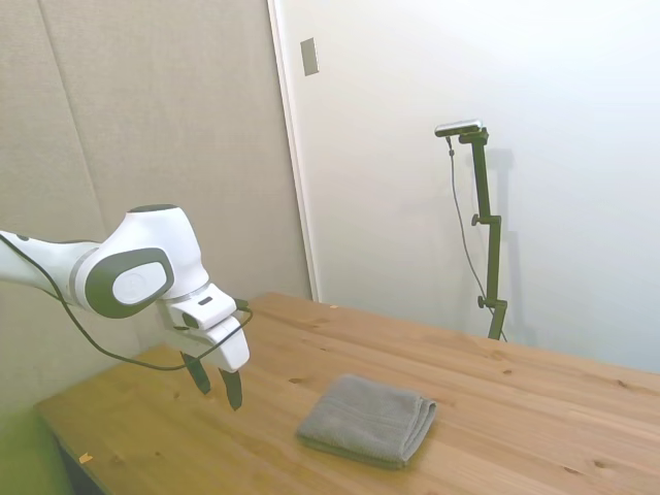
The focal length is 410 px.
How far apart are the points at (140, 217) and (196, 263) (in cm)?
10.2
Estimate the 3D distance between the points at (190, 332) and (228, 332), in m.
0.09
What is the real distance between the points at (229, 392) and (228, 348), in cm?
10.7
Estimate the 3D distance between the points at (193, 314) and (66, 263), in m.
0.18
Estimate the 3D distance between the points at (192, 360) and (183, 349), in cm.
3.5
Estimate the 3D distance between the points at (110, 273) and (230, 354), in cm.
19.8
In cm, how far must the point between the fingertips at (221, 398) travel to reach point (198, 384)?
4.9
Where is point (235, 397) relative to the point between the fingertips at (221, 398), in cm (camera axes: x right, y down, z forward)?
3.5, -1.7, -4.0
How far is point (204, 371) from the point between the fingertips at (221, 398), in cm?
5.6
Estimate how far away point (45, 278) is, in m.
0.55
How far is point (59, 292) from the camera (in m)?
0.56
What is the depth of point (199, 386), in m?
0.72
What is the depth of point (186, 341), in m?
0.66
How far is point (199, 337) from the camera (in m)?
0.63
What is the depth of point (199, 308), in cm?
58.8
